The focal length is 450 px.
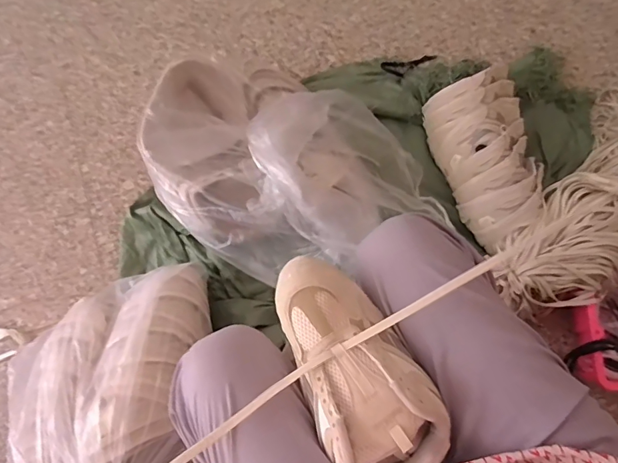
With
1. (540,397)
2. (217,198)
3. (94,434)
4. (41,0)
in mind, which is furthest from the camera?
(41,0)

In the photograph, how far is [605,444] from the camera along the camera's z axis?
1.175 ft

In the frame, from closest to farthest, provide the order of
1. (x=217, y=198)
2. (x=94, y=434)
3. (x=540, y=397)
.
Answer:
1. (x=540, y=397)
2. (x=94, y=434)
3. (x=217, y=198)

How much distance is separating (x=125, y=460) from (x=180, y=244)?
417 millimetres

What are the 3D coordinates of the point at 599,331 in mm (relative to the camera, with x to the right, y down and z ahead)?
(487, 167, 691)

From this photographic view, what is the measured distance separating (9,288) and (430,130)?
0.891m

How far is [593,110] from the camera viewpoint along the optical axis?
0.977 metres

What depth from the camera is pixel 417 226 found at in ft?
1.519

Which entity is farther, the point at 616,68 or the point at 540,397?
the point at 616,68

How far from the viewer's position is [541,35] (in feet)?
3.398

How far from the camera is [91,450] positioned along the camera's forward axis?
0.619m

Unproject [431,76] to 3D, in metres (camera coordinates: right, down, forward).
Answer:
(0.261, -0.322, 0.965)

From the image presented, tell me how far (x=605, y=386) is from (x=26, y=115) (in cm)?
128.1

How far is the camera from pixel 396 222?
461 mm

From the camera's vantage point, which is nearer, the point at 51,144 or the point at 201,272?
the point at 201,272

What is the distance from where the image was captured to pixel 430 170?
91.8 centimetres

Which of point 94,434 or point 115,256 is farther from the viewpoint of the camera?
point 115,256

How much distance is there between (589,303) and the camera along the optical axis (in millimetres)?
717

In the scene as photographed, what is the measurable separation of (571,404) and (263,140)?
1.628ft

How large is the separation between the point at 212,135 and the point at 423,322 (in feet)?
1.658

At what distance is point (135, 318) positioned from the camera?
0.704 meters

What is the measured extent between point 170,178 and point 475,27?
2.508ft

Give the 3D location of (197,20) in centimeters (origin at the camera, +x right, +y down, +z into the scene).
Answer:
(-25.1, -48.1, 113.9)
